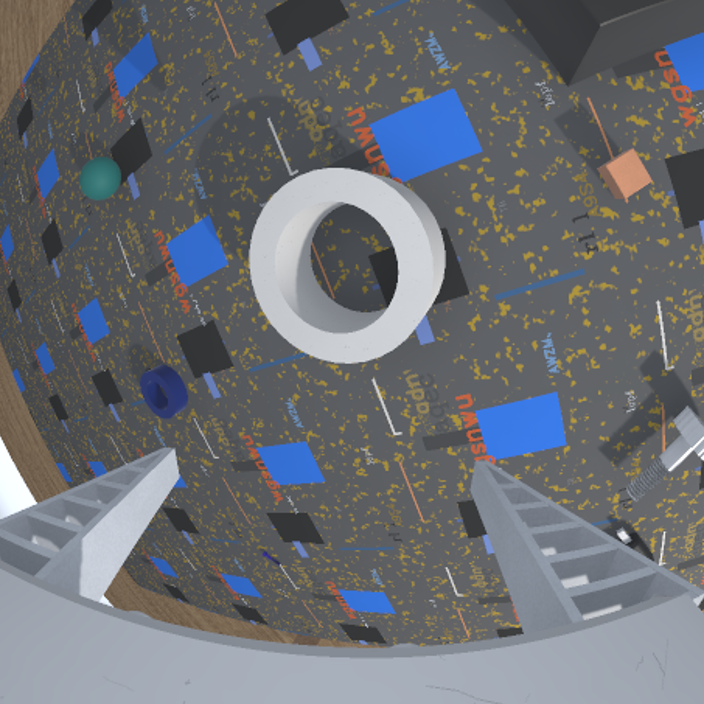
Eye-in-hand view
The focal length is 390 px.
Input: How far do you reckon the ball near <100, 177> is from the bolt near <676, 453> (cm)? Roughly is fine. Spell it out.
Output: Fifty-one centimetres.
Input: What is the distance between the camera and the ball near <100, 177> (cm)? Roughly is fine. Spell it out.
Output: Twenty-eight centimetres.
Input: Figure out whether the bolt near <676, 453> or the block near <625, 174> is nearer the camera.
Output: The block.
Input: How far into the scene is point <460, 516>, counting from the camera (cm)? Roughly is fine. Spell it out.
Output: Thirty centimetres.
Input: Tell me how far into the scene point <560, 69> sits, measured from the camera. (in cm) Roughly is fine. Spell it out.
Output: Sixteen centimetres.
